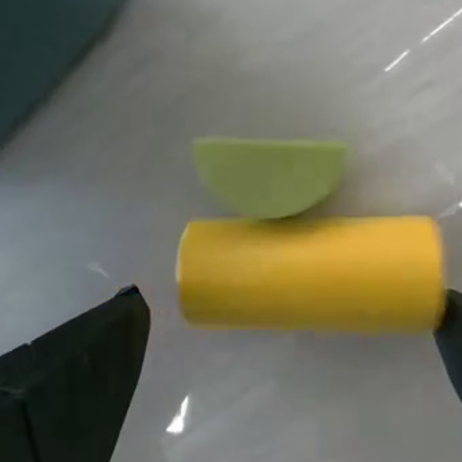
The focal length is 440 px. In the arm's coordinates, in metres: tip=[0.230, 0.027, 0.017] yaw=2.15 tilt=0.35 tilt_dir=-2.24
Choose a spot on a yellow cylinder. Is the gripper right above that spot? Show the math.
Yellow cylinder: pixel (311, 270)
Where the gripper would land: (294, 307)
Error right in the picture ≈ 0.005 m
Error up in the picture ≈ 0.009 m
Picture right, in the arm's axes = (cos(yaw), sin(yaw)) = (cos(2.15), sin(2.15)) = (-0.547, 0.837)
Picture up, in the arm's axes = (-sin(yaw), cos(yaw)) = (-0.837, -0.547)
Move = error right * picture right + error up * picture up = 0.005 * (-0.547, 0.837) + 0.009 * (-0.837, -0.547) = (-0.010, -0.001) m
Target = tip + move = (0.230, 0.027) + (-0.010, -0.001) = (0.220, 0.026) m
Length of the move = sqrt((-0.010)^2 + (-0.001)^2) = 0.010 m
Lined up (within 0.02 m)? 0.010 < 0.02, so yes
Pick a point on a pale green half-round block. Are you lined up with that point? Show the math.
Pale green half-round block: pixel (268, 176)
Where the gripper would land: (294, 307)
Error right in the picture ≈ -0.006 m
Error up in the picture ≈ 0.033 m
Picture right, in the arm's axes = (cos(yaw), sin(yaw)) = (cos(2.15), sin(2.15)) = (-0.547, 0.837)
Picture up, in the arm's axes = (-sin(yaw), cos(yaw)) = (-0.837, -0.547)
Move = error right * picture right + error up * picture up = -0.006 * (-0.547, 0.837) + 0.033 * (-0.837, -0.547) = (-0.024, -0.023) m
Target = tip + move = (0.230, 0.027) + (-0.024, -0.023) = (0.206, 0.004) m
Length of the move = sqrt((-0.024)^2 + (-0.023)^2) = 0.033 m
Lined up (within 0.02 m)? 0.033 >= 0.02, so no
